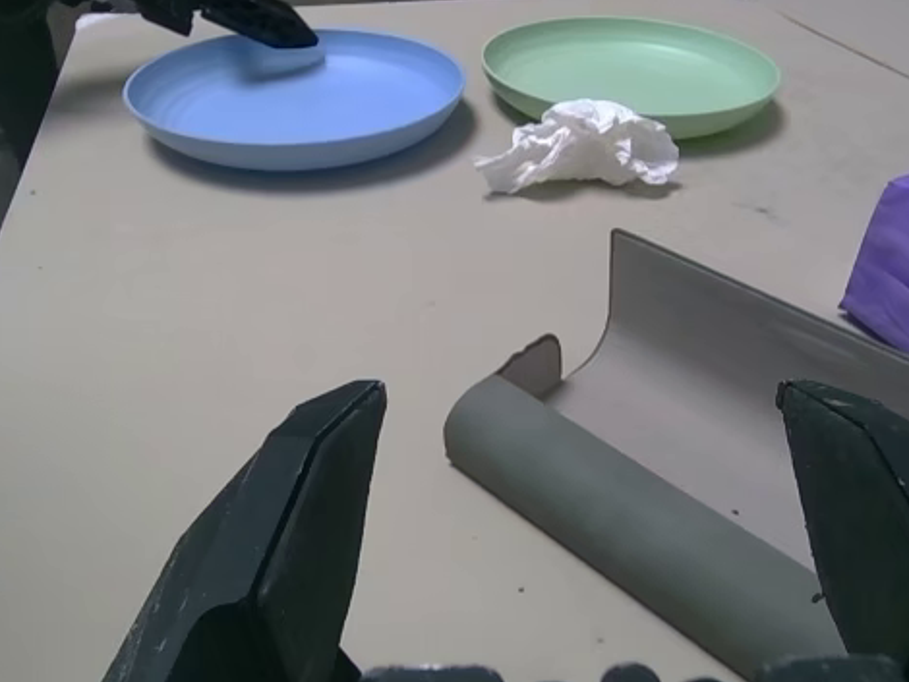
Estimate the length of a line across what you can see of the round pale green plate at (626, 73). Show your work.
Real size: about 18.8 cm
Opposite edges: (483, 54), (773, 93)
Apparent size = sqrt((773 - 483)^2 + (93 - 54)^2) = 293 px
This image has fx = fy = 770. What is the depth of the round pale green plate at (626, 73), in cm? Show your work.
Distance from the camera = focal length * real size / apparent size = 770 * 18.8 / 293 = 49.4 cm
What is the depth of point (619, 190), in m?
0.402
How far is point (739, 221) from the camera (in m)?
0.380
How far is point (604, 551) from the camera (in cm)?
21.0
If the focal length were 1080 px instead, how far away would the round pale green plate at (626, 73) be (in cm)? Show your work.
Distance from the camera = focal length * real size / apparent size = 1080 * 18.8 / 293 = 69.3 cm
